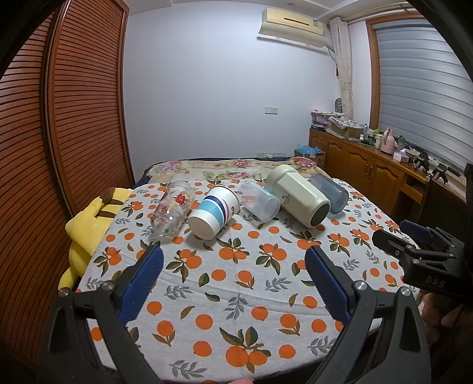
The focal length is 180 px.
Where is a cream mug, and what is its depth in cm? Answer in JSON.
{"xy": [299, 196], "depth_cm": 32.6}
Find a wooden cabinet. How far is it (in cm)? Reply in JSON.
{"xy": [365, 167], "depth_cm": 135.4}
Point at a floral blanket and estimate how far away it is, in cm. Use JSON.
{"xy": [231, 168], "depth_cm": 138.1}
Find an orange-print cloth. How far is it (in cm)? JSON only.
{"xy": [236, 289], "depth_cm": 21.9}
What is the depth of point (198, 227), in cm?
29.1
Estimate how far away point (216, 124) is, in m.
2.085
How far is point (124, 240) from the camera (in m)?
0.283
